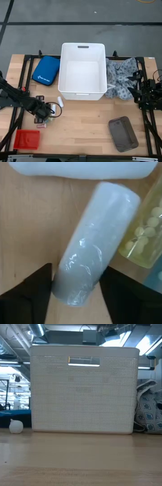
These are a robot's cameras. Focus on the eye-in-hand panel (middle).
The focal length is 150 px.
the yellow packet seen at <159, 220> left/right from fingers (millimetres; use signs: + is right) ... 48
